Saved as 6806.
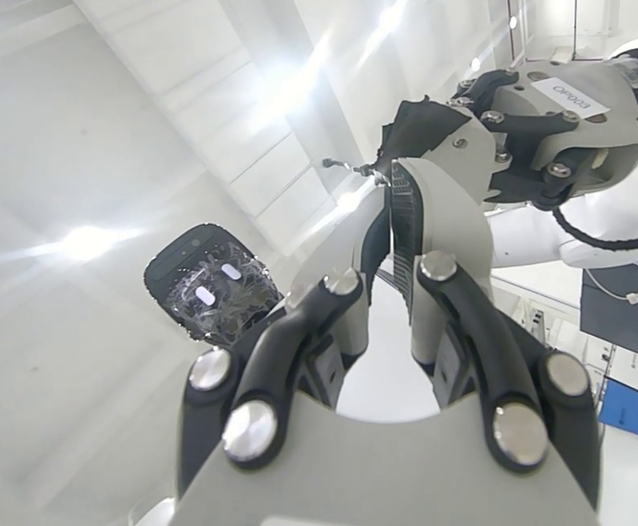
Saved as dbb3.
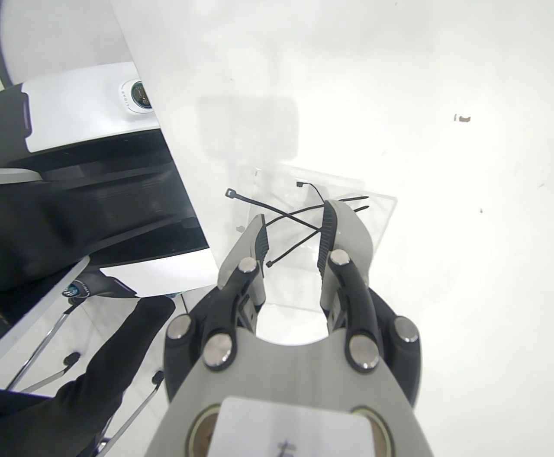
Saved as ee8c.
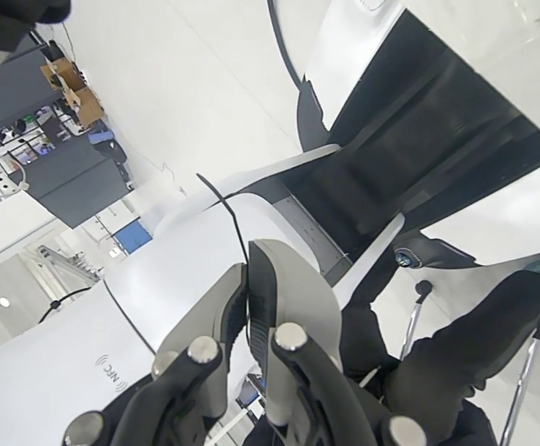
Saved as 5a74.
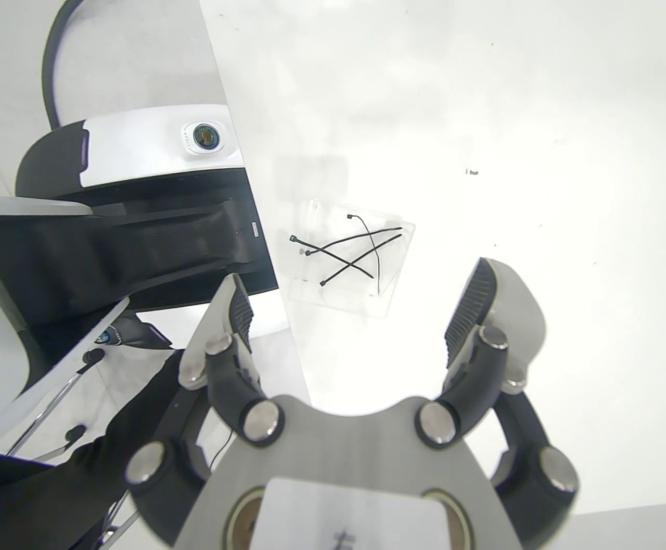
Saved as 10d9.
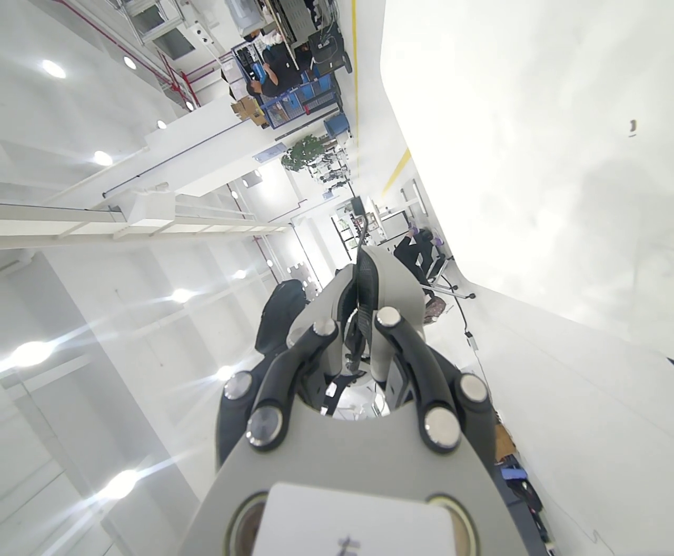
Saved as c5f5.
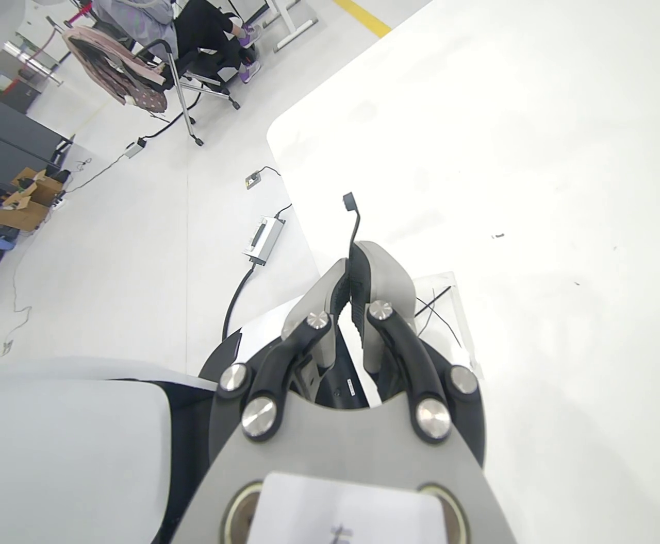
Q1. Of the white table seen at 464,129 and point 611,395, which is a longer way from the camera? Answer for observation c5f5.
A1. the white table seen at 464,129

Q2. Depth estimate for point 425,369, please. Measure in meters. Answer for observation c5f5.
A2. 0.07 m

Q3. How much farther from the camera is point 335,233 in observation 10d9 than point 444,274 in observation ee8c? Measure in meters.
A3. 5.71 m

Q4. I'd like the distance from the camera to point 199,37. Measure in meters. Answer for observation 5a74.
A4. 0.73 m

